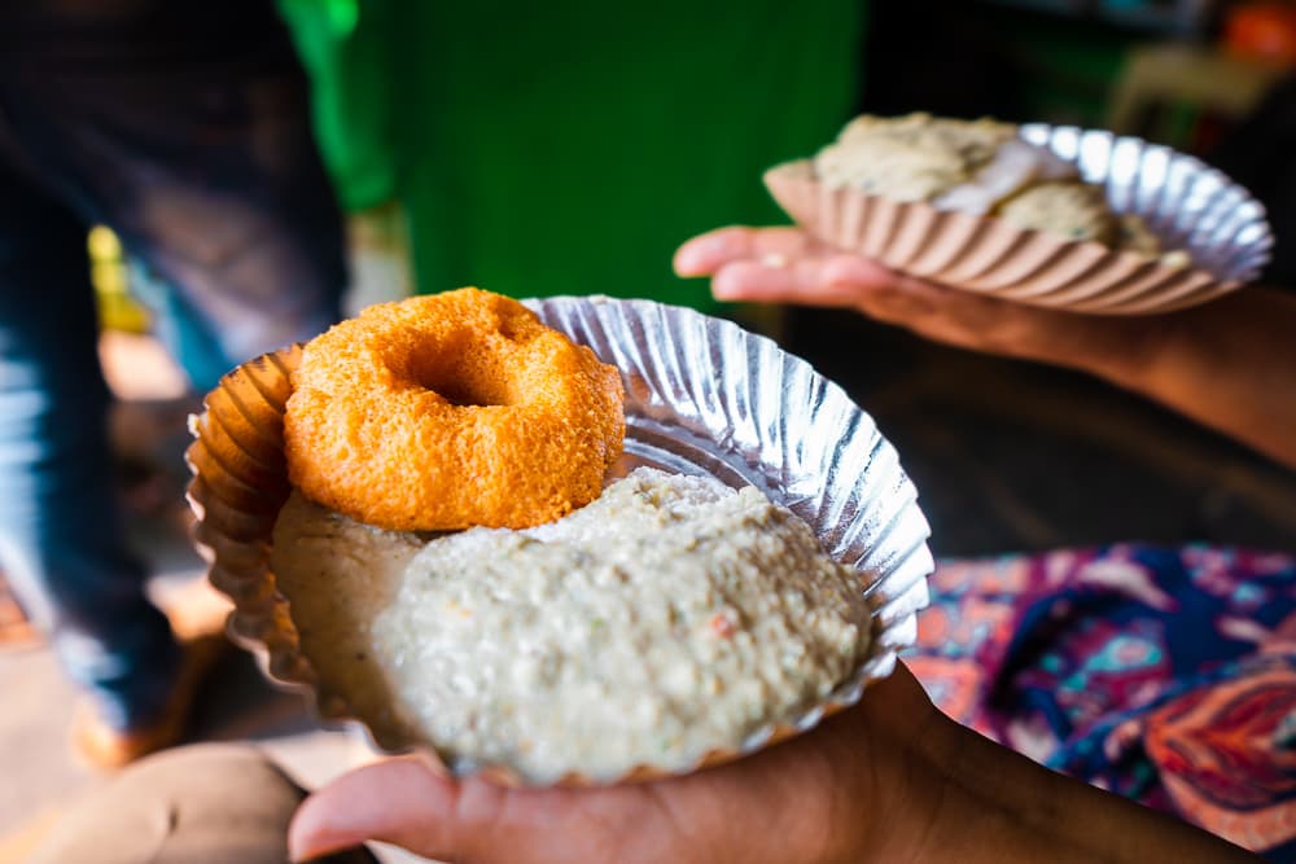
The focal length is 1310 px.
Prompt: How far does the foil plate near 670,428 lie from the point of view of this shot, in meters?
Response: 0.306 meters

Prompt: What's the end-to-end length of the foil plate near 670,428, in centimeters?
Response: 15.5 centimeters

